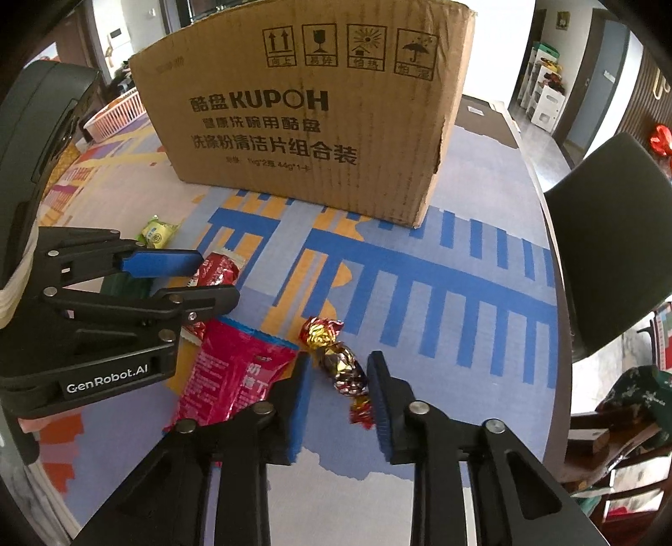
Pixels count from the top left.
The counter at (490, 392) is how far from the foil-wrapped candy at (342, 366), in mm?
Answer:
roughly 90 mm
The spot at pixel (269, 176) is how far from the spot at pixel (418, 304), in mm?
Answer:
roughly 137 mm
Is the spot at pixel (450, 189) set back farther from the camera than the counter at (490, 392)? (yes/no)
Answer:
yes
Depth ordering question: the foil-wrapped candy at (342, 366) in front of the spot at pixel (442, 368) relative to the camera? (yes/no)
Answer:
yes
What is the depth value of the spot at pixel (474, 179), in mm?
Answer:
roughly 207 mm
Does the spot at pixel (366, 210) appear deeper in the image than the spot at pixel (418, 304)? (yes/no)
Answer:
yes
